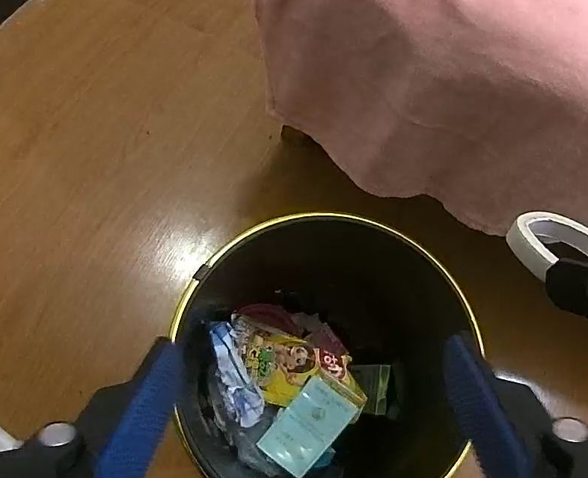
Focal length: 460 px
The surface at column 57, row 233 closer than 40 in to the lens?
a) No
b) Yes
b)

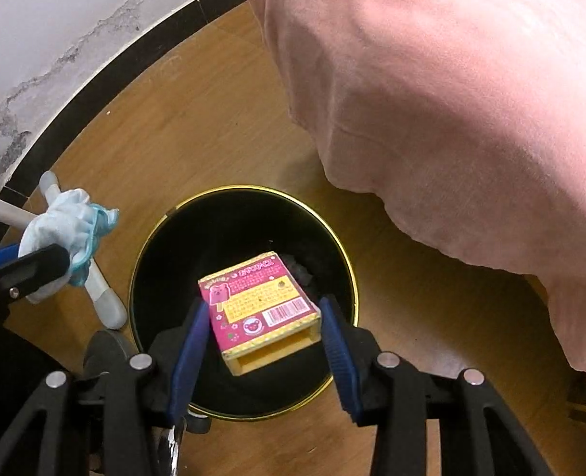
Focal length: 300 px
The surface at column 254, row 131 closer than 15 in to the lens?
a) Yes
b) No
b)

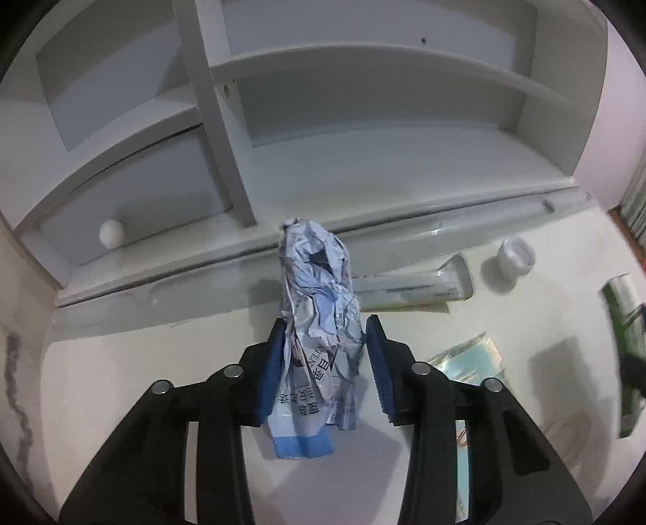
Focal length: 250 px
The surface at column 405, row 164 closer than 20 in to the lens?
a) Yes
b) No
a)

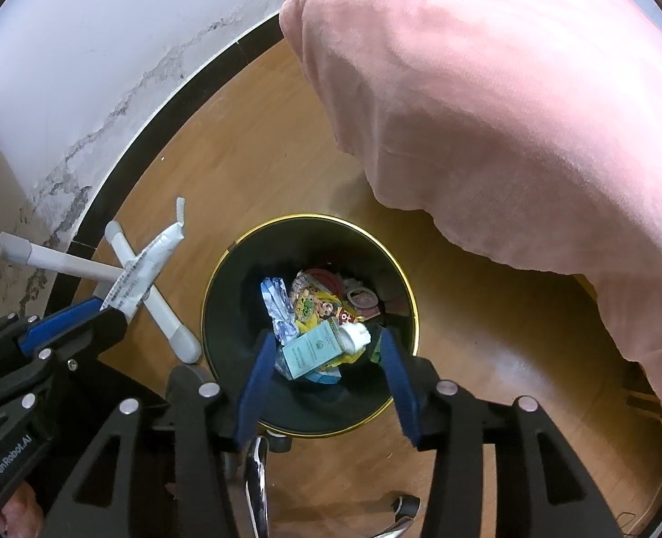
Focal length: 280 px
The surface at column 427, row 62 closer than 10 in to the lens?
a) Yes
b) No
a)

